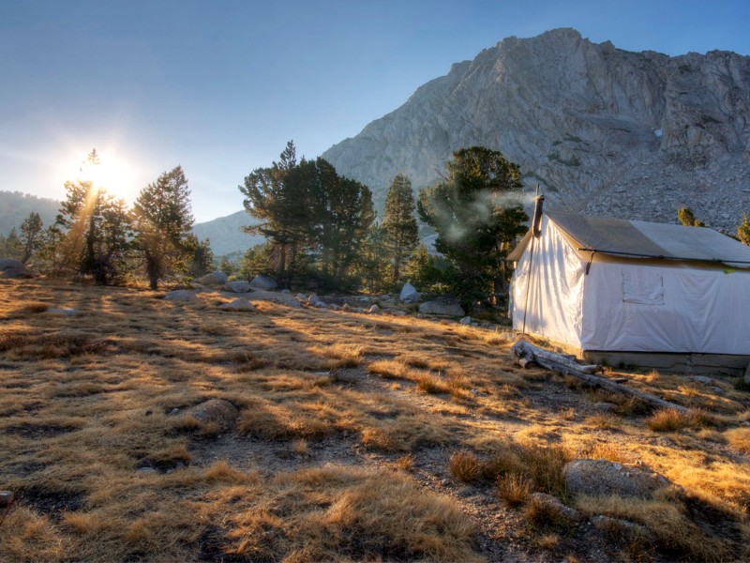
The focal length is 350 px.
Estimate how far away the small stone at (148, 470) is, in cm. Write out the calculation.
Opposite edges: (136, 471), (158, 471)
True size ≈ 25.5 cm
Size in the image = 158 − 136 = 22 px
Depth = focal length × true size / size in the image = 350 × 25.5 / 22 = 405.7 cm
